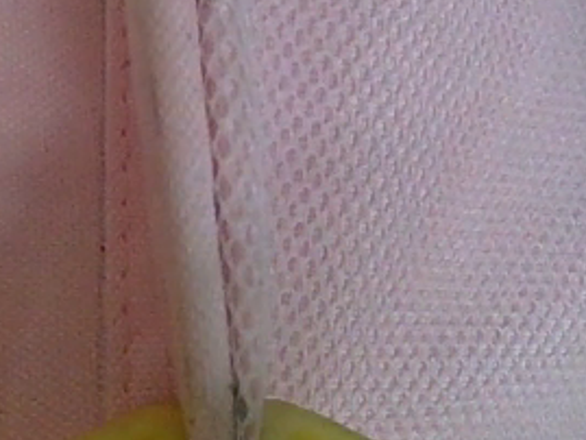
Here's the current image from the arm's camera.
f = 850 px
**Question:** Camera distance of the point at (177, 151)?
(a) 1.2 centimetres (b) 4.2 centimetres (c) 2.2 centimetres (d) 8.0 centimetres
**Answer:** (d)

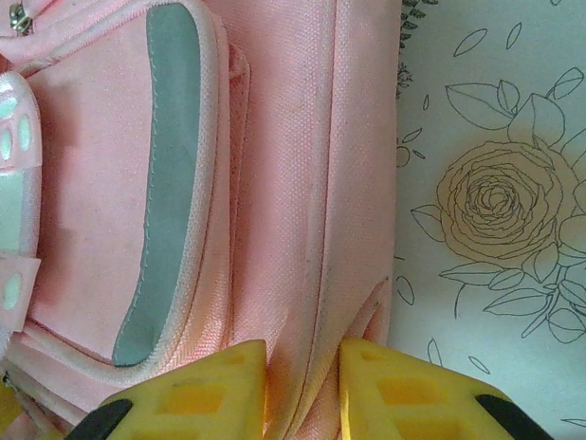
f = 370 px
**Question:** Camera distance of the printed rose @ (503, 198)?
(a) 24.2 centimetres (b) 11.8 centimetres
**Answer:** (b)

